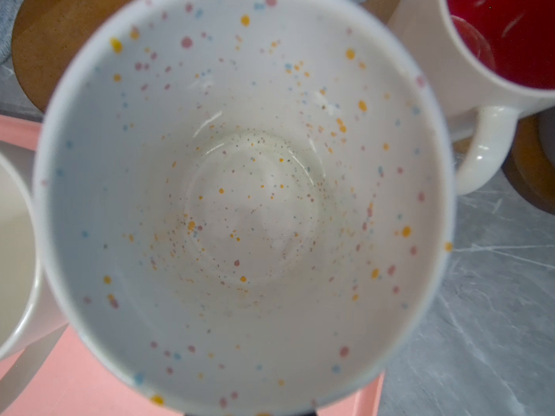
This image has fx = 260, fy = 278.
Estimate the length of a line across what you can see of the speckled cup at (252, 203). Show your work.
True span ~ 8.6 cm
Edges: (36, 203), (454, 203)
Apparent span = 454 - 36 = 418 px
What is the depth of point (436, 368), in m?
0.18
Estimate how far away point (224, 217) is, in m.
0.14
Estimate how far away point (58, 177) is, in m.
0.06
